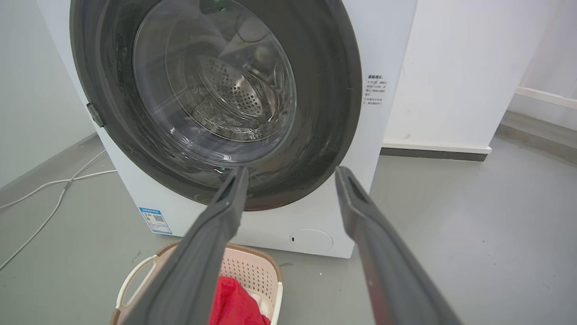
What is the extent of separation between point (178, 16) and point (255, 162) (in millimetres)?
279

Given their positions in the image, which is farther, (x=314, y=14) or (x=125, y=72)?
(x=125, y=72)

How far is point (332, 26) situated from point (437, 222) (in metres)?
0.718

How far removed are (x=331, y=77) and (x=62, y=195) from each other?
122.0 centimetres

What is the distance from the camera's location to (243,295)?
521mm

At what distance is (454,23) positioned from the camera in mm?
690

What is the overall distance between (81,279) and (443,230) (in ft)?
3.593

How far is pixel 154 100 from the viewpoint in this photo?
441mm

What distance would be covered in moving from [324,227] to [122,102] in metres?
0.512

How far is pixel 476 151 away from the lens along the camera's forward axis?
2.966 feet

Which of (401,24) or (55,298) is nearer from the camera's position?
(401,24)

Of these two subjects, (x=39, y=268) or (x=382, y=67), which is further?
(x=39, y=268)

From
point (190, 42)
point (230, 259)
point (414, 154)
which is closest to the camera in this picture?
point (190, 42)

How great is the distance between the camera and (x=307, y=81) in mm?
334

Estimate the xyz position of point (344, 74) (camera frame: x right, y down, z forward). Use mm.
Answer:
(80, -119, 301)

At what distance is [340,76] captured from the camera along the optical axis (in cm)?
30.6

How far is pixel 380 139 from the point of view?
0.393 meters

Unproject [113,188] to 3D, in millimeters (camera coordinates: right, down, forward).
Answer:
(-745, 114, 958)

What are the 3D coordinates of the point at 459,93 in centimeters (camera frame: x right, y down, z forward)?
(63.7, -25.3, 80.3)

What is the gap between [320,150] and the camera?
382 millimetres

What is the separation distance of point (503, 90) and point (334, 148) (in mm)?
839

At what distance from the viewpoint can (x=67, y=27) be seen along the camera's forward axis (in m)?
0.366

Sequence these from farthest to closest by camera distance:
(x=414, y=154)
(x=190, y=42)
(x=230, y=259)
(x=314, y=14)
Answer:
(x=414, y=154) > (x=230, y=259) > (x=190, y=42) > (x=314, y=14)
